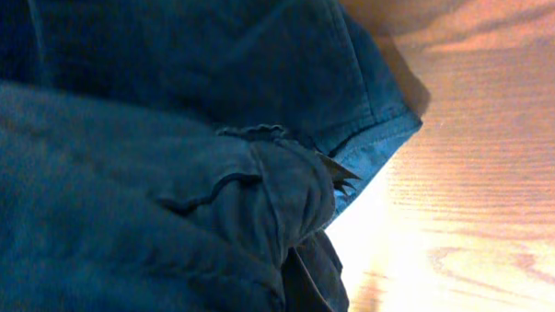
**Which is nearest the camera out of the spot at (343, 49) and the spot at (424, 289)?**
the spot at (343, 49)

**Tell me the distance from the viewpoint to the spot at (132, 17). A rough figure will do. Don't use digits.**
twenty-two centimetres

**Depth estimate for the spot at (220, 264), please. A rough figure will do. Don't use digits.**
seven centimetres

**Which one is farther, camera-wise: the spot at (300, 68) or the spot at (499, 286)?**
the spot at (499, 286)

